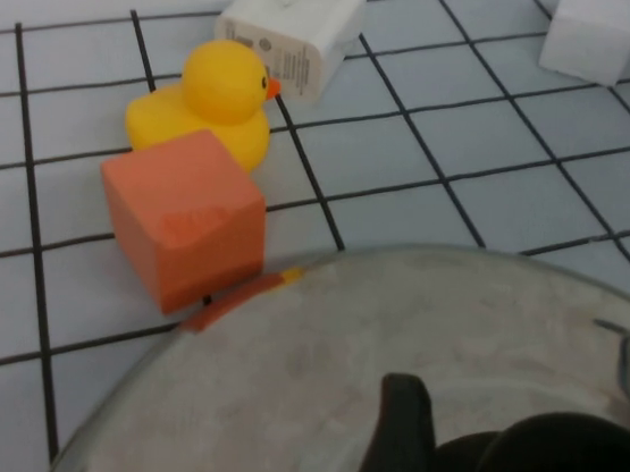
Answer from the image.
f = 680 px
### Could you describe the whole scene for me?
A yellow rubber duck stands behind an orange cube, with a small white box behind the duck and another white block at the top right. They are on a pale surface marked with a grid. A large, shiny, round grey object fills much of the foreground, with dark rounded shapes at the bottom edge.

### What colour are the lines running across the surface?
Black

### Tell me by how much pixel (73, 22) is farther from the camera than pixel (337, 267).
around 4.0 inches

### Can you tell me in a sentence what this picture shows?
A yellow rubber duck and an orange cube sit on a white gridded surface behind a large, round grey object.

